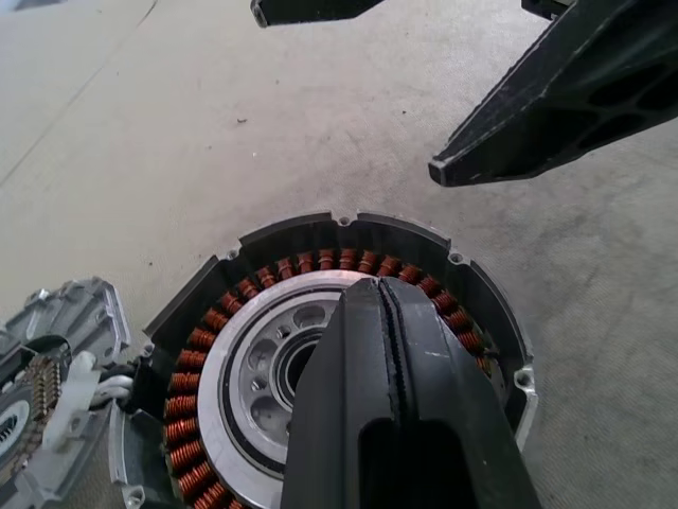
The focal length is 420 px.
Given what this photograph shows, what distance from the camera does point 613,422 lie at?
4.02 inches

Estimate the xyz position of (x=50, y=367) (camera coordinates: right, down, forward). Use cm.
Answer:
(-8.6, 3.2, 12.4)

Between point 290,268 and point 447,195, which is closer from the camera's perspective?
point 290,268

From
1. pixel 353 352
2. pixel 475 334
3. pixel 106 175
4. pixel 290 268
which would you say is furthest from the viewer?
pixel 106 175

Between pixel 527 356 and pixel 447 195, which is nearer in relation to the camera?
pixel 527 356

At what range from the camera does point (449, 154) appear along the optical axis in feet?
0.224

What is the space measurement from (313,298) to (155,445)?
51mm

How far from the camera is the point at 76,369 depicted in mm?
108

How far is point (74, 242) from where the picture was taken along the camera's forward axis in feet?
0.600

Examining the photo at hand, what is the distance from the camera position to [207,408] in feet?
0.320

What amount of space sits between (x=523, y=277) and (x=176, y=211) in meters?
0.142

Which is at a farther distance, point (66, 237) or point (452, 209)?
point (66, 237)

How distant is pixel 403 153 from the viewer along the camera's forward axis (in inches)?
7.15

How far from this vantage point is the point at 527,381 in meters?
0.087

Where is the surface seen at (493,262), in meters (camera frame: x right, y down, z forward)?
(0.050, 0.001, 0.137)

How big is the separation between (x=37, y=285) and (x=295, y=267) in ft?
0.390

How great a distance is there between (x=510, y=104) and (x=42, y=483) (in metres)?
0.118

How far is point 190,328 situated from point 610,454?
110mm

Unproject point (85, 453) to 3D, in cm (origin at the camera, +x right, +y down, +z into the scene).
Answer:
(-5.6, 4.2, 9.1)

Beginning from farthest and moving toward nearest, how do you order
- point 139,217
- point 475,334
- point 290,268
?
point 139,217, point 290,268, point 475,334

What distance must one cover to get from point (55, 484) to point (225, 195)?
12.2cm

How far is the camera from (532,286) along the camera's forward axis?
12.9 cm

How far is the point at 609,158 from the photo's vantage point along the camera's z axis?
0.156 m
